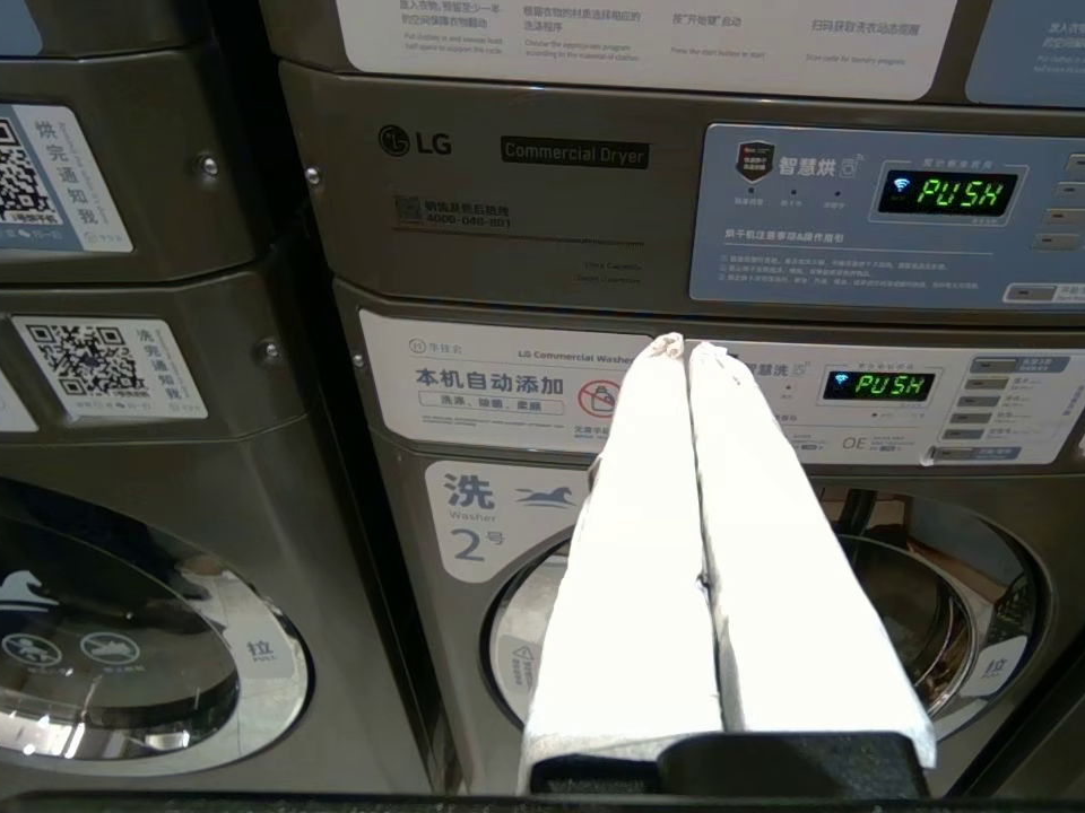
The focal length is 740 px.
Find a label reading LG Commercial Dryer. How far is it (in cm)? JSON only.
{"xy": [845, 49], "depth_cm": 34.8}
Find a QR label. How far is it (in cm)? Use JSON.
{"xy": [112, 363], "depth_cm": 49.5}
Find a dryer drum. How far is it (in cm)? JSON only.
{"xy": [940, 568], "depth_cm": 63.3}
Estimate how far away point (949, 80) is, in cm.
35.7
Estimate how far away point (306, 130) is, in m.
0.40
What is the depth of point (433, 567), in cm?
63.9
